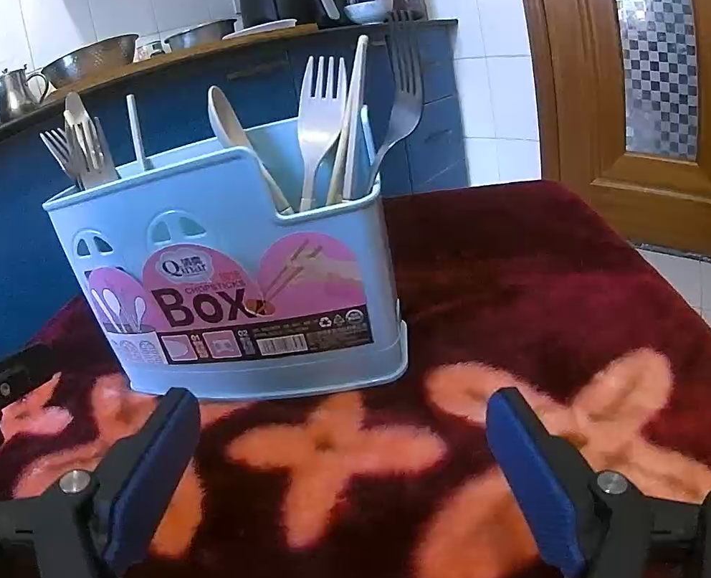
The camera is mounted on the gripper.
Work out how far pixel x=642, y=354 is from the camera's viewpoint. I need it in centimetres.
21.3

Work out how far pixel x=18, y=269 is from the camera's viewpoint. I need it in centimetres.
53.5

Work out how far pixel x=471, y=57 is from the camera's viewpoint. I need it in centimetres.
136.1

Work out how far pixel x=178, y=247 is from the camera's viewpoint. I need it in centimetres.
20.5

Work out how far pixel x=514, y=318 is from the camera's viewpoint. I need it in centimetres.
27.0

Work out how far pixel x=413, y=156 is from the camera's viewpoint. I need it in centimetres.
129.9

